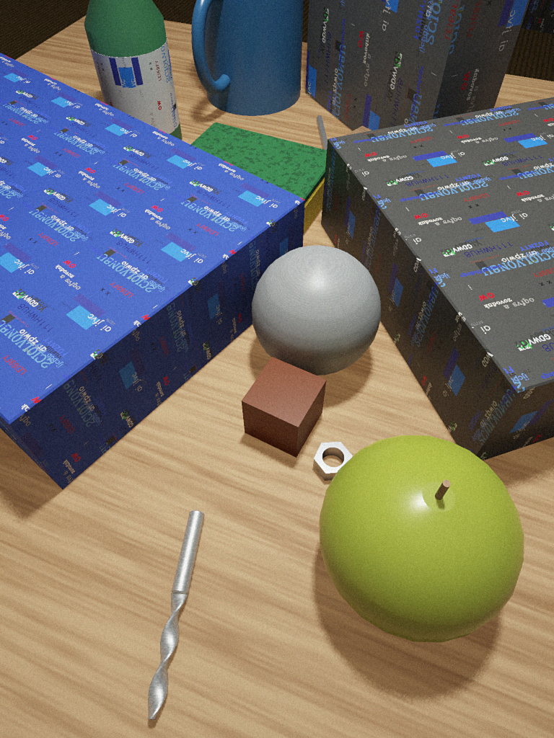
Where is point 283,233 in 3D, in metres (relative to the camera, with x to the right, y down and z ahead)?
(0.004, -0.074, 0.279)

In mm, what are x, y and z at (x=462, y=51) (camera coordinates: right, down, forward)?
(117, -201, 324)

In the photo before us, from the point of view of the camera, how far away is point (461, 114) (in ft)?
1.073

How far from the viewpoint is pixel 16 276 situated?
242 mm

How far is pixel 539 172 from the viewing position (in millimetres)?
288

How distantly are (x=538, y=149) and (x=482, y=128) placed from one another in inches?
1.42

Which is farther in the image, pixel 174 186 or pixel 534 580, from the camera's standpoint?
pixel 174 186

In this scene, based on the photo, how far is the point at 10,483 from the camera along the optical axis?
0.245 meters

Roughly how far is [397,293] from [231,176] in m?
0.114

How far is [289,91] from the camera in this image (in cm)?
45.2

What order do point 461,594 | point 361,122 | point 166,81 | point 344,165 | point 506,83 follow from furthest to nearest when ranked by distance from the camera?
point 506,83
point 361,122
point 166,81
point 344,165
point 461,594

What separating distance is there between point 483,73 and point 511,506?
30.5 centimetres

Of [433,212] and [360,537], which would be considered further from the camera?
[433,212]

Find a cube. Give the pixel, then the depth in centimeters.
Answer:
[283, 406], 23.6 centimeters

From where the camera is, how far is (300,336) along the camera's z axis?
0.238 meters

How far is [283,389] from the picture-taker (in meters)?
0.242

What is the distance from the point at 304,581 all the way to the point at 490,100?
13.77 inches

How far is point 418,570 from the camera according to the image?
161 millimetres
